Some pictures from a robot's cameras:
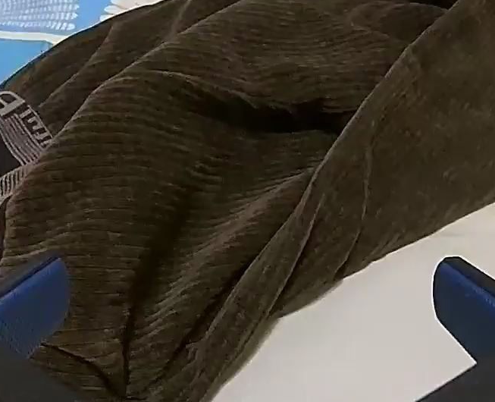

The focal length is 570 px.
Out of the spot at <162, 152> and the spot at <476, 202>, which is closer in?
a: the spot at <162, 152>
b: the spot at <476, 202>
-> a
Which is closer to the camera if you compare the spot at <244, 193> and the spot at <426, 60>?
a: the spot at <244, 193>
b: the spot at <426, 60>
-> a
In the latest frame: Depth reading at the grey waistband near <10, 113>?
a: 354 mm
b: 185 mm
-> a
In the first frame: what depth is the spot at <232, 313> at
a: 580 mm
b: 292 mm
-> b
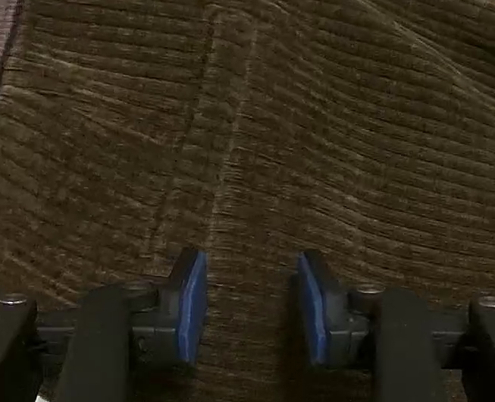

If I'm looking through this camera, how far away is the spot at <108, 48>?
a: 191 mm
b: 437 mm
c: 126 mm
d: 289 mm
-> a
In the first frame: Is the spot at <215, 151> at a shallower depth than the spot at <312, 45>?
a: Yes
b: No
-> a
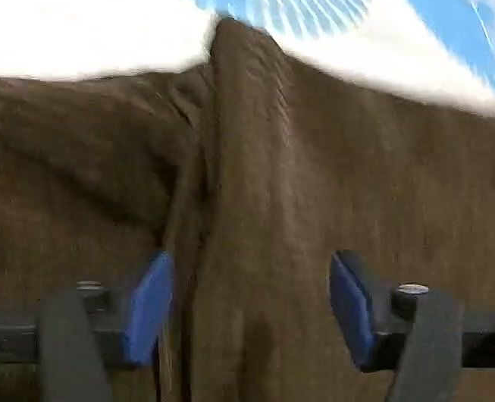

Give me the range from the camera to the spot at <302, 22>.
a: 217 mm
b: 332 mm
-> b
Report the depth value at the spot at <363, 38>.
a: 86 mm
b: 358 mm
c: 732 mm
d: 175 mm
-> b
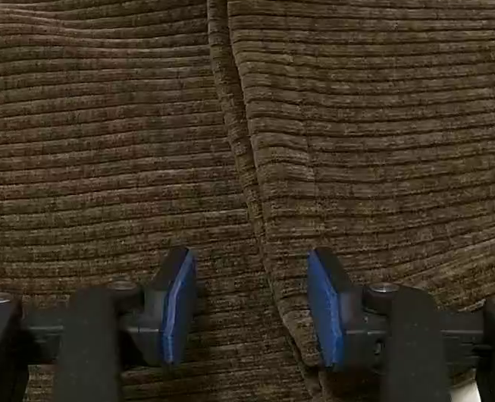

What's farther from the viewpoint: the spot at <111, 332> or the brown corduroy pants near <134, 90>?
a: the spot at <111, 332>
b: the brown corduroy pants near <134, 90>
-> b
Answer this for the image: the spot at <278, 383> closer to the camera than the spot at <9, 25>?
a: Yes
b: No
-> a
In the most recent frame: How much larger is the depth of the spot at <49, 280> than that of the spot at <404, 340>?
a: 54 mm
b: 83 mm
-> b
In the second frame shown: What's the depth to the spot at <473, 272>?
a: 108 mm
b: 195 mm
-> b
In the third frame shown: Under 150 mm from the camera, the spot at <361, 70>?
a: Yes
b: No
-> b
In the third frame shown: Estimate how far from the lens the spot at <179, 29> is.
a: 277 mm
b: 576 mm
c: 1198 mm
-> a
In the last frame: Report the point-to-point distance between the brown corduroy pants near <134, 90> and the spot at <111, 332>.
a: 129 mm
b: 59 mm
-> a
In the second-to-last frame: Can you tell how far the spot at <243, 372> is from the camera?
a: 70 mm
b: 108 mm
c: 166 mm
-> c
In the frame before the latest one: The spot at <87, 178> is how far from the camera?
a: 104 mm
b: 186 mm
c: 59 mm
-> b
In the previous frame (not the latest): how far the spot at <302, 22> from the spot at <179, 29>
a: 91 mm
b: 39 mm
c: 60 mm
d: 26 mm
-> a
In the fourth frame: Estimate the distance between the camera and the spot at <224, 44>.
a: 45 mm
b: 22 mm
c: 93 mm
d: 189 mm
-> d
